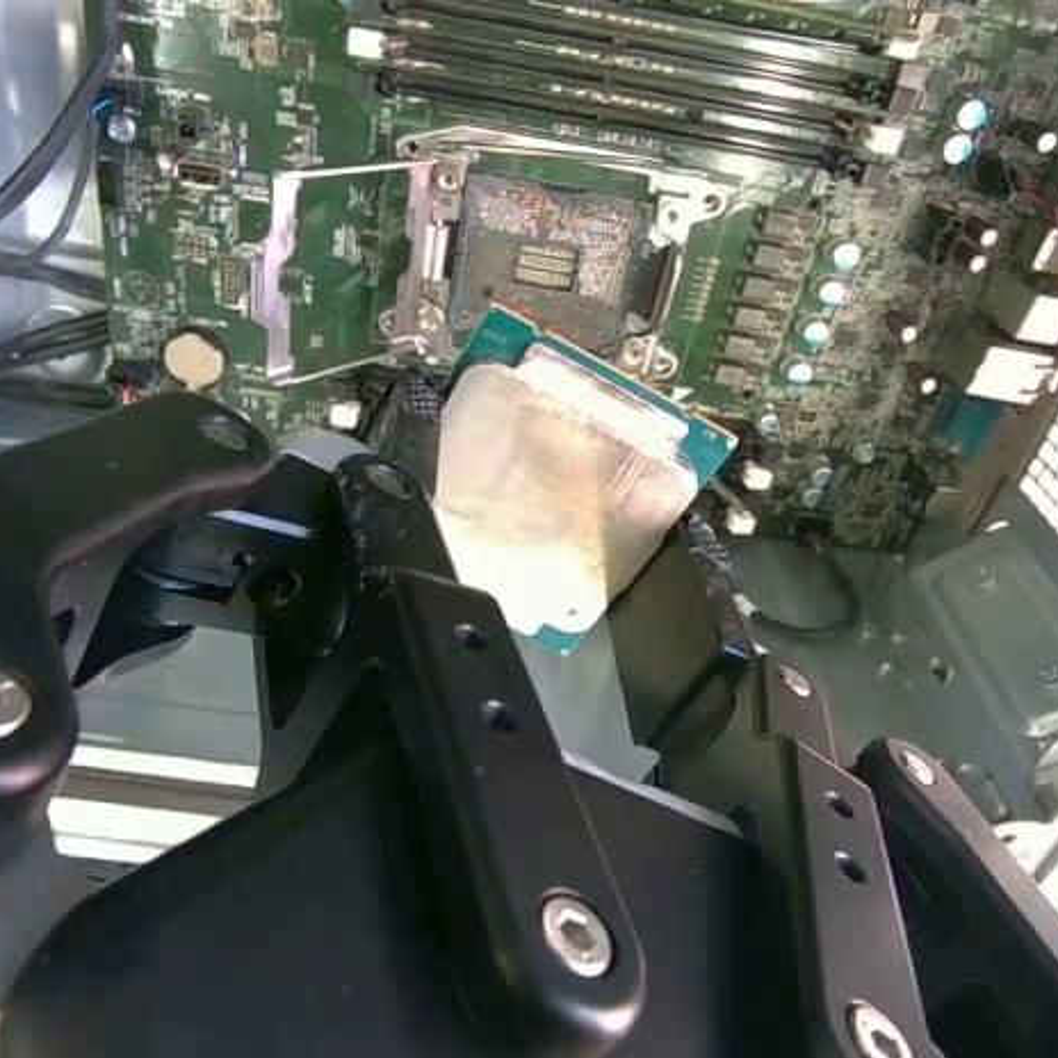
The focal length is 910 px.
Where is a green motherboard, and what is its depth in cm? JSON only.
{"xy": [758, 204], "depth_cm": 28.0}
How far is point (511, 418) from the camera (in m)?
0.14
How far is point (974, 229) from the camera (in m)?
0.28
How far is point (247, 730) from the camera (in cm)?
22.8
